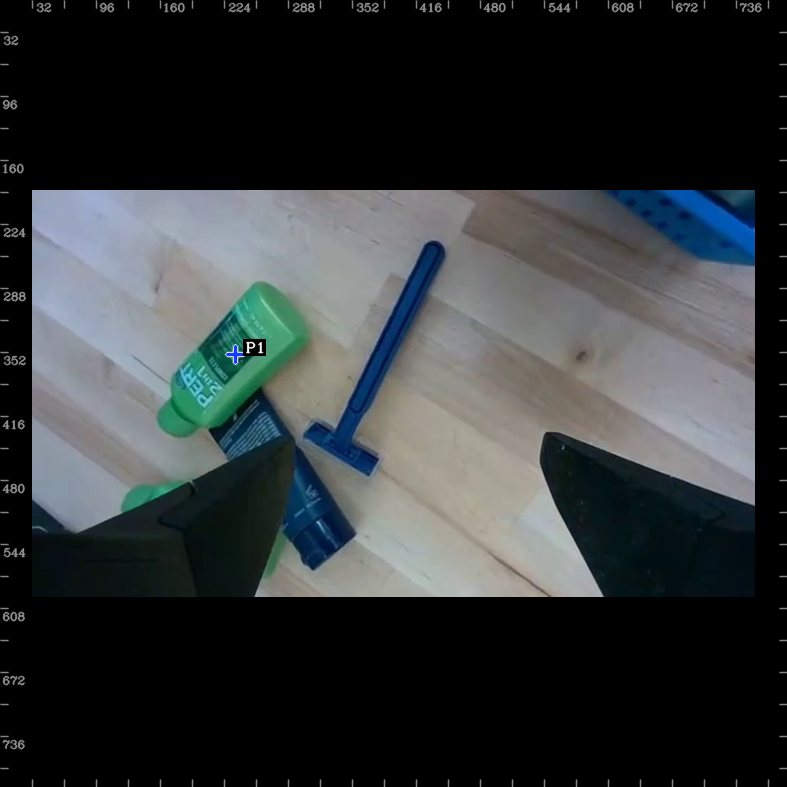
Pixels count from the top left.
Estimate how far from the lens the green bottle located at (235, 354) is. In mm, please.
175 mm.
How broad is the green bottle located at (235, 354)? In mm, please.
35 mm.
